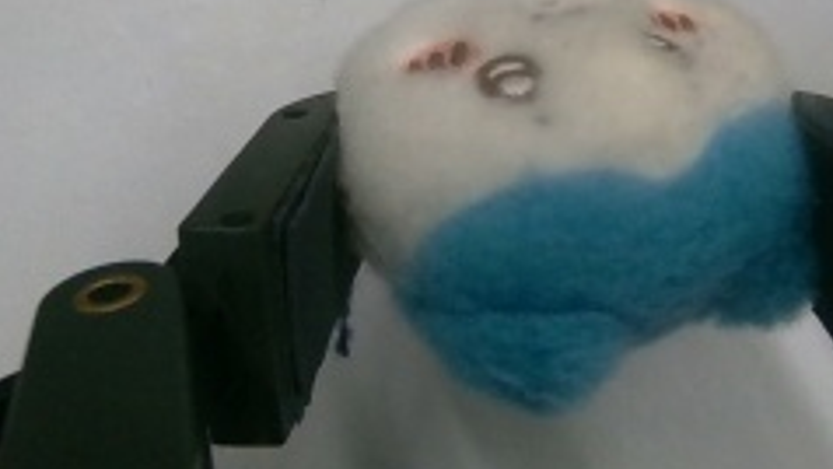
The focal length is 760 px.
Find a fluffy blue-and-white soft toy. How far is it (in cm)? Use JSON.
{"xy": [575, 180], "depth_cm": 7.9}
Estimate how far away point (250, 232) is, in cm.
6.8
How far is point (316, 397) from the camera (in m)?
0.123
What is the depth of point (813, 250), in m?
0.089
